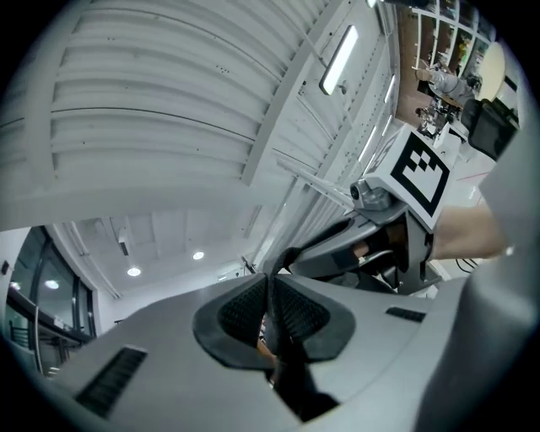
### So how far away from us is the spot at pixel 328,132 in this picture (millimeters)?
about 2193 millimeters

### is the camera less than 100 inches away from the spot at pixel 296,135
yes

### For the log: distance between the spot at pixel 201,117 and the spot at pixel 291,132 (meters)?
about 1.215 meters

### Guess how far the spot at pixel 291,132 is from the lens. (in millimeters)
about 1612 millimeters

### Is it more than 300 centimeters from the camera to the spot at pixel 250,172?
no

